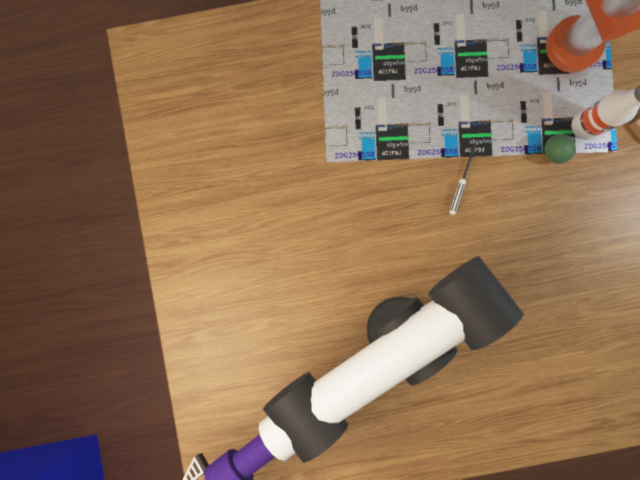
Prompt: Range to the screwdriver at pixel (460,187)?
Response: Roughly 46.7 in

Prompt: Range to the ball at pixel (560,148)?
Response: Roughly 45.1 in

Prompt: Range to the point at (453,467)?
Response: Roughly 46.1 in

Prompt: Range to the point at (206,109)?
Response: Roughly 47.8 in

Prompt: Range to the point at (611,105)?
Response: Roughly 41.3 in

